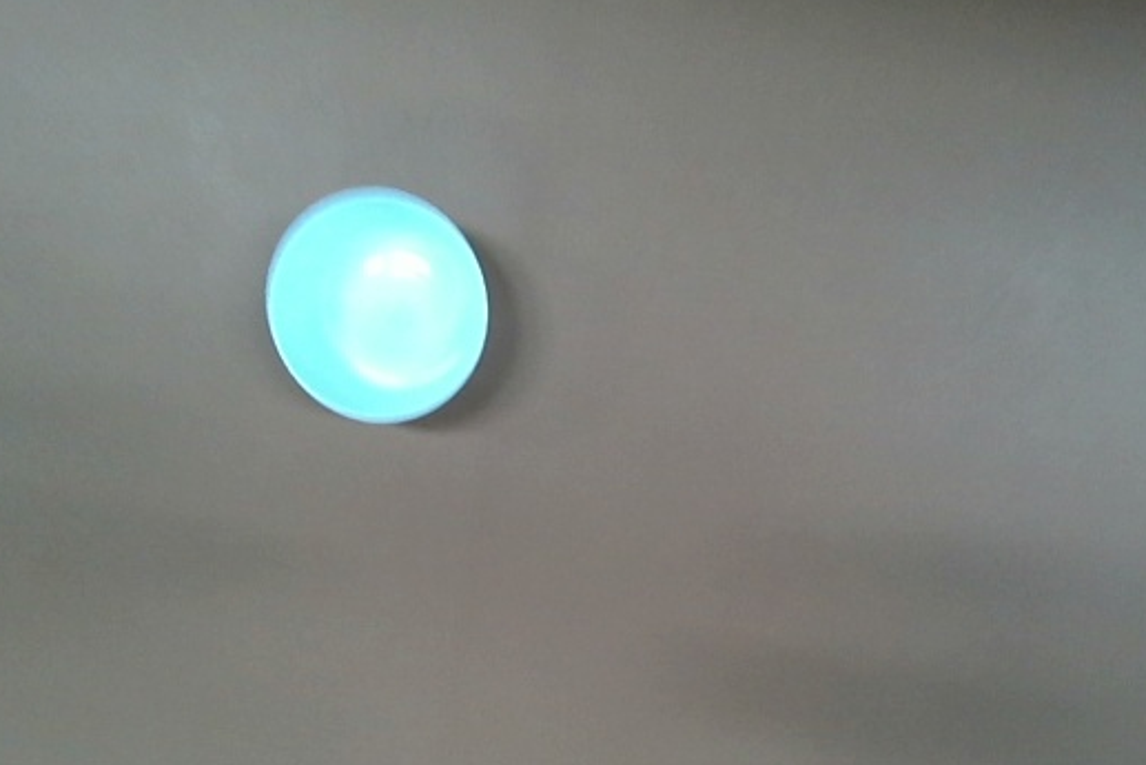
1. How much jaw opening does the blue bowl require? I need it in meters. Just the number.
0.119
